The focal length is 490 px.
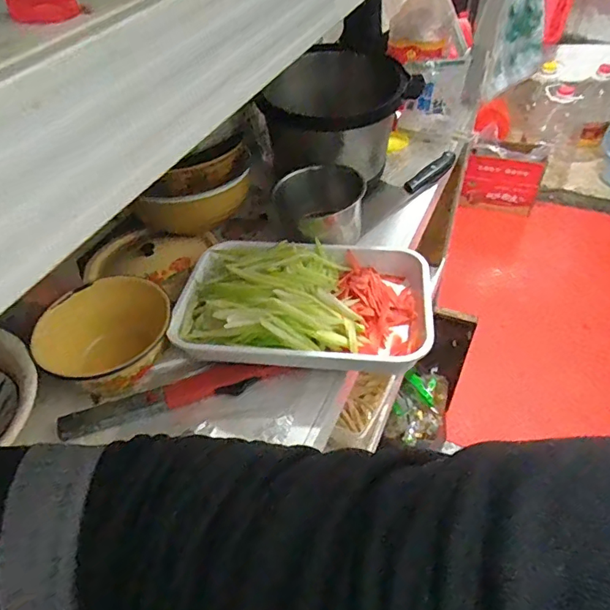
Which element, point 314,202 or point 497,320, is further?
point 497,320

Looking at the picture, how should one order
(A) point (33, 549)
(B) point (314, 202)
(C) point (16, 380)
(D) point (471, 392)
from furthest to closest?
(D) point (471, 392)
(B) point (314, 202)
(C) point (16, 380)
(A) point (33, 549)

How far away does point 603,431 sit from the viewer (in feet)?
5.529

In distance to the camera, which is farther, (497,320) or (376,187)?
(497,320)

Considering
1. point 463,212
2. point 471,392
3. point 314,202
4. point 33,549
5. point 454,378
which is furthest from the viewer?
point 463,212

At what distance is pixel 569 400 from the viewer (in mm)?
1832

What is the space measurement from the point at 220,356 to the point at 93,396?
15.3cm

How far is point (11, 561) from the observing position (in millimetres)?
207

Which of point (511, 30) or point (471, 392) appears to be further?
point (471, 392)

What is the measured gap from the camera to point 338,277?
2.110 feet

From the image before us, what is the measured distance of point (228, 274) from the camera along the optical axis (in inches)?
23.69

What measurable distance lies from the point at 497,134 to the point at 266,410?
1.799 meters

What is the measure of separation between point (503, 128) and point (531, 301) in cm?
70.5

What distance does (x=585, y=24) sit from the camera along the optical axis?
2.005m

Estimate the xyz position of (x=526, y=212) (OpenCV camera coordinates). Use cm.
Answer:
(95.9, -40.2, 211.7)

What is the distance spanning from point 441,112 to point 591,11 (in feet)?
5.436

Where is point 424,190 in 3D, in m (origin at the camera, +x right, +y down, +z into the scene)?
(0.189, -0.181, 0.772)

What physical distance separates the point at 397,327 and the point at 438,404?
3.366ft

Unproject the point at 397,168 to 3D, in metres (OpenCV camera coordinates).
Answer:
(0.157, -0.231, 0.828)

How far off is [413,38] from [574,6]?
65.57 inches

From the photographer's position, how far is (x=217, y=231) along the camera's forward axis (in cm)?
74.4

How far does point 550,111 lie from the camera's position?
6.354ft

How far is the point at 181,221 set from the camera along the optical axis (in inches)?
27.64
